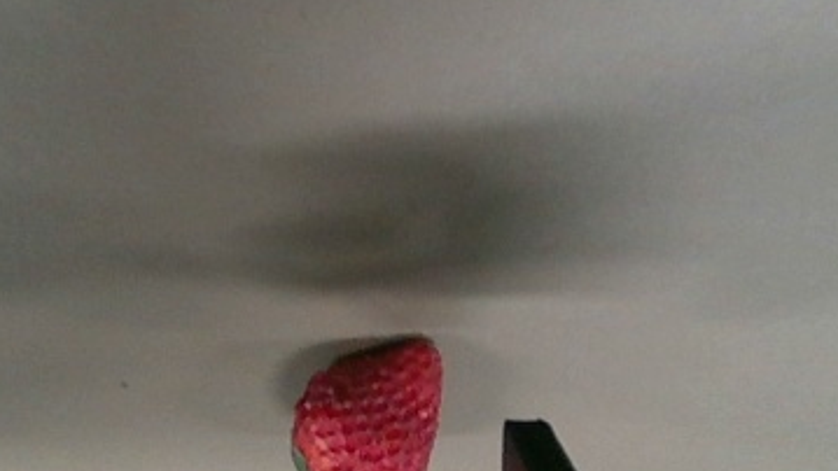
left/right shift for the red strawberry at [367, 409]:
26 mm right.
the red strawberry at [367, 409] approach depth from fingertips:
23 mm.
